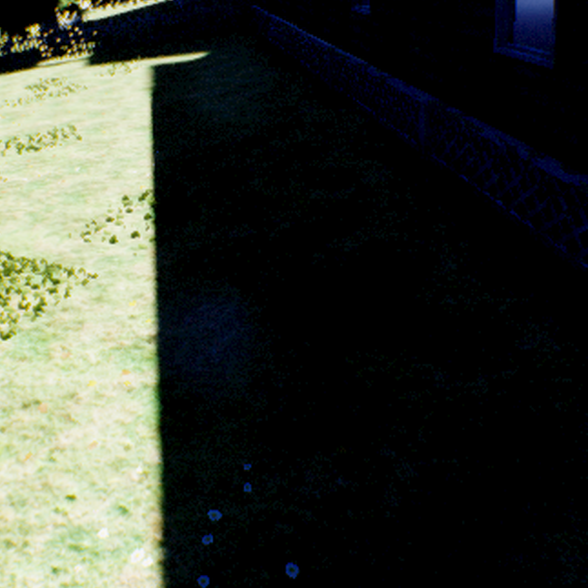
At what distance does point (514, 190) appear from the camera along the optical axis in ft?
26.3

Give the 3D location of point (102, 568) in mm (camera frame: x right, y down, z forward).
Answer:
(-1276, 1756, 4044)

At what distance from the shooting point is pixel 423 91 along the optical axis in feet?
28.0

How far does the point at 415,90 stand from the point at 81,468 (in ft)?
22.7

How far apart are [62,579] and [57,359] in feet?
7.78

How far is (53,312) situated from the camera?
6.56 m

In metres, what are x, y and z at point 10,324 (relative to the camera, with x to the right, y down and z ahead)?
(-3.21, 0.33, 6.37)

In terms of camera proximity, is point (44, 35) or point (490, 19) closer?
point (490, 19)

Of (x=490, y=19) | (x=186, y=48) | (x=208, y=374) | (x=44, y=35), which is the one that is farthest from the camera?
(x=44, y=35)

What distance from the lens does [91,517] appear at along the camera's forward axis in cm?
435

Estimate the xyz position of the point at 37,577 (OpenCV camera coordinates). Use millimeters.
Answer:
(-1709, 1826, 4012)

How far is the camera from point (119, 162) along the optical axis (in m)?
10.6

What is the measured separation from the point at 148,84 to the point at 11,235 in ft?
30.8

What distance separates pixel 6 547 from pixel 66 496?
501 mm

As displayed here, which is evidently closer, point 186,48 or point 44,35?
point 186,48

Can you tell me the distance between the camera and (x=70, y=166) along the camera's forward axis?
10737 mm

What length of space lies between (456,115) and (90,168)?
6665mm

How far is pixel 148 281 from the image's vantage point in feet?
22.8

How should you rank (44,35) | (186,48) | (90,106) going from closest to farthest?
(90,106) → (186,48) → (44,35)

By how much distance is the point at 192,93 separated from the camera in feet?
47.6

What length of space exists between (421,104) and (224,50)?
12.8 metres

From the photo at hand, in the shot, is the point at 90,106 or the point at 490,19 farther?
the point at 90,106

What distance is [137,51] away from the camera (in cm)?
2142
